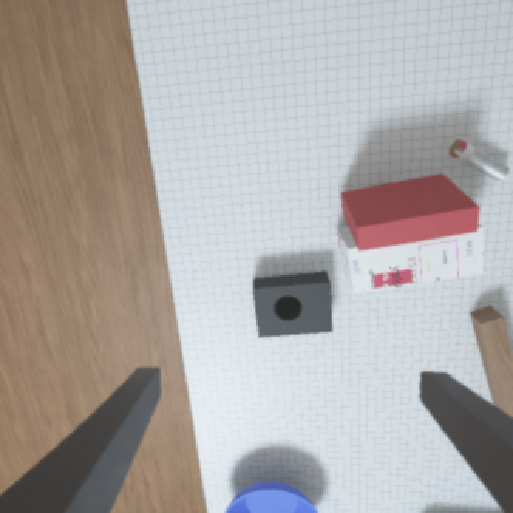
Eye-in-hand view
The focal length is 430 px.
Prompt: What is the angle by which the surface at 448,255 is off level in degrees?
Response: 0

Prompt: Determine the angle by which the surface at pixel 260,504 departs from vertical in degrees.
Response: 90

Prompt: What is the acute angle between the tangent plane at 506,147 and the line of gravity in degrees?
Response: 90

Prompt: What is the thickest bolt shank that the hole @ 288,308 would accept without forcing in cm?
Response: 2.6

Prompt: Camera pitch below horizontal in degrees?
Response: 71

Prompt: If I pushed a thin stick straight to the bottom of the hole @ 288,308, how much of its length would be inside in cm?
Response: 2.1

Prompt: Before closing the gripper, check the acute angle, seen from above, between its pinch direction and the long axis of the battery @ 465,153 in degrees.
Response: 27

